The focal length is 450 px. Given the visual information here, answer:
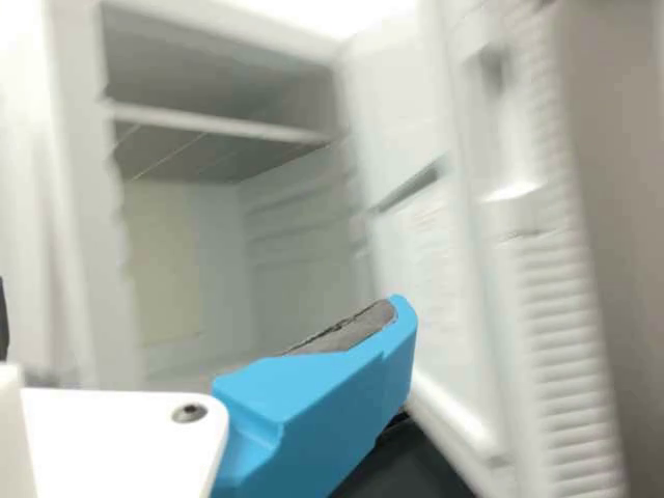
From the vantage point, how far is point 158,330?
607mm

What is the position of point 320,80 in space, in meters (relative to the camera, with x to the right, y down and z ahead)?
(-0.019, -0.199, 0.536)

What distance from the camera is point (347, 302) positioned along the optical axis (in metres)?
0.536

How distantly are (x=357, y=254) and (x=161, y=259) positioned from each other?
27.6cm

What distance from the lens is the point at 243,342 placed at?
654 millimetres

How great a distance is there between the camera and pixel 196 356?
0.626m

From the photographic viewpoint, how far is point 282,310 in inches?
24.47

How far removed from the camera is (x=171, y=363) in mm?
613

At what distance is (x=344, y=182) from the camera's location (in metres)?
0.532

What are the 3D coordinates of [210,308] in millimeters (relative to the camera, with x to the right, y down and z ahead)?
(-178, 85, 638)

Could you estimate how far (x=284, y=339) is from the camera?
2.033 ft

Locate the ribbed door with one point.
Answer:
(565, 352)
